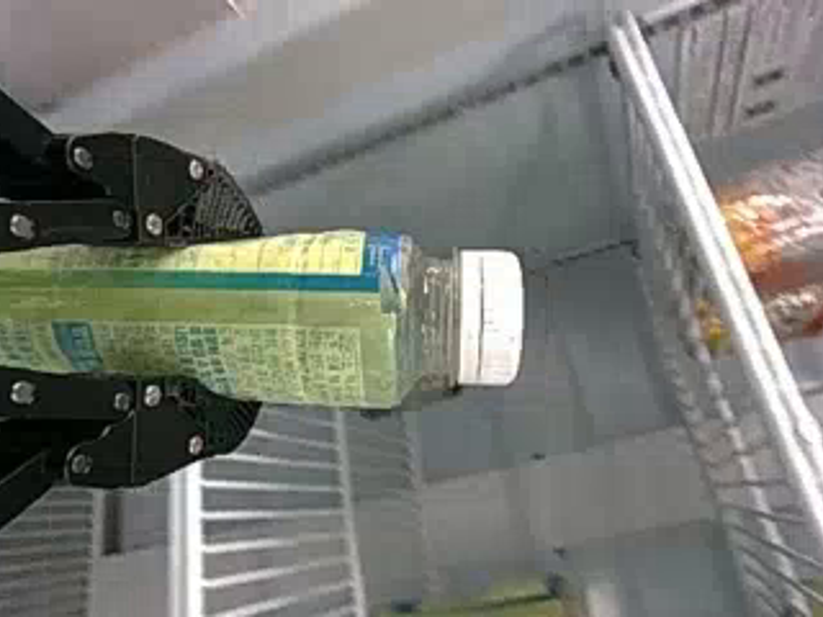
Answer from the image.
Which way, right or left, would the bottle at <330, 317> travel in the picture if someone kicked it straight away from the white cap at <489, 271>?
left
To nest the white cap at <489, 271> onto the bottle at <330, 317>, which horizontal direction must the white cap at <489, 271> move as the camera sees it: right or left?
left
